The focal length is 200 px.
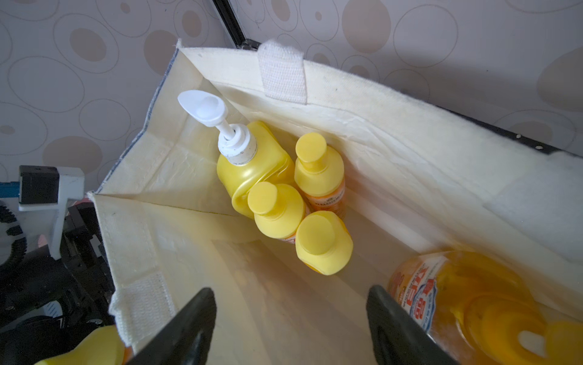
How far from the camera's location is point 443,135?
0.11 metres

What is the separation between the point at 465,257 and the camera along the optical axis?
0.578ft

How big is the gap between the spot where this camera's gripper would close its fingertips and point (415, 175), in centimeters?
11.6

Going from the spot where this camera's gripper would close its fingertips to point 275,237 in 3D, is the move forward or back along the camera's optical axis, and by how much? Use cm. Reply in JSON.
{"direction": "forward", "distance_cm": 11.2}

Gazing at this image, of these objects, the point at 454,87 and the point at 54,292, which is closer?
the point at 54,292

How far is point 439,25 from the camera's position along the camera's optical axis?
1.080 ft

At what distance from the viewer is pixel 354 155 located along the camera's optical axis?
197 millimetres

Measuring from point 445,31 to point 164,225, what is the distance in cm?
47.8

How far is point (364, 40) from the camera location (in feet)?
1.41

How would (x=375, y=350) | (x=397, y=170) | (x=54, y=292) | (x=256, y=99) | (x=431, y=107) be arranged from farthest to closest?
1. (x=54, y=292)
2. (x=256, y=99)
3. (x=397, y=170)
4. (x=431, y=107)
5. (x=375, y=350)

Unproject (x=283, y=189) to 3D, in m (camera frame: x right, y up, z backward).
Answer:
(-0.007, -0.008, -0.207)

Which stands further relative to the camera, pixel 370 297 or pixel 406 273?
pixel 406 273

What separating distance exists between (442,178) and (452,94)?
388mm

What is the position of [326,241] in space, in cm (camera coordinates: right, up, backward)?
(2.8, -4.3, -15.8)

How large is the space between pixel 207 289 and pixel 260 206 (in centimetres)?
8.7

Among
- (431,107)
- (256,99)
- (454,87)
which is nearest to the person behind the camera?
(431,107)

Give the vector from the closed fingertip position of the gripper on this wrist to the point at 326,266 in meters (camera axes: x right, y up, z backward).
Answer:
(0.031, -0.019, -0.083)

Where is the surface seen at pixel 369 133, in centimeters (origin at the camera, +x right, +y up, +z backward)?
(6.0, 3.4, -15.7)

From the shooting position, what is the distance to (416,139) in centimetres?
12.2

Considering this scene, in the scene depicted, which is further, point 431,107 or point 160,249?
point 160,249

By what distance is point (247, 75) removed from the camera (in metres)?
0.16

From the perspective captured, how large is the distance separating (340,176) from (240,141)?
0.342ft

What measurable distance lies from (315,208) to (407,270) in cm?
14.0

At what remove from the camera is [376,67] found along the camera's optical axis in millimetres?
462

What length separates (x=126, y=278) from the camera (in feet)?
0.52

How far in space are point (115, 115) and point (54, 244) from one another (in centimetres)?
43.0

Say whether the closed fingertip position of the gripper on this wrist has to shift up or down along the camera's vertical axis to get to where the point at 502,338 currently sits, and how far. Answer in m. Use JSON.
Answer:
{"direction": "down", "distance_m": 0.034}
